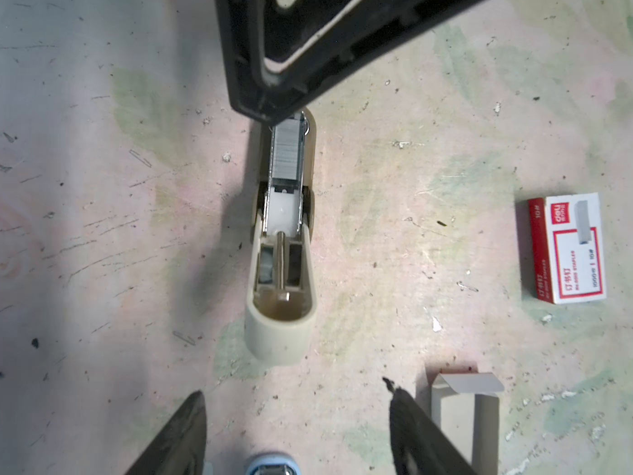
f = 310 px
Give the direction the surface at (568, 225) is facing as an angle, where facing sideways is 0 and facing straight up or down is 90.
~86 deg
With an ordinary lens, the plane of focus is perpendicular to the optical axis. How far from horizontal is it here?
~9 deg
